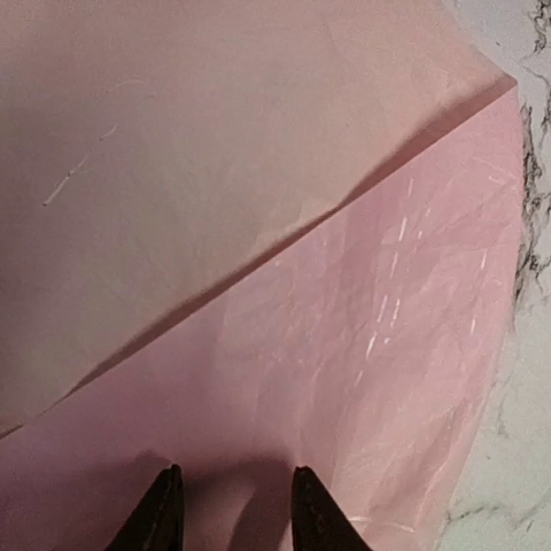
Using the camera on my hand, how far up or down is the paper @ (342,362) from where I point? Up by 2.6 cm.
L/R offset to the paper @ (342,362) from the tips? Right by 2.8 cm.
The paper @ (342,362): how far in front of the fingers, along the direction the hand points? Approximately 2.0 cm.
